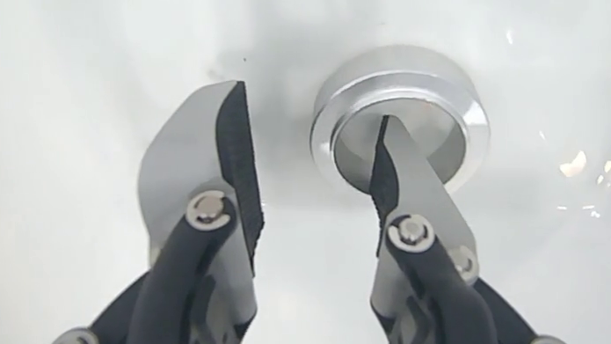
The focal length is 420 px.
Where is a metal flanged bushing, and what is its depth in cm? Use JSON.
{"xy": [416, 85], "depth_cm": 10.9}
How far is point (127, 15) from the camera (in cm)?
11.3
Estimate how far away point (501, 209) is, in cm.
14.2
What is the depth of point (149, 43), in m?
0.12
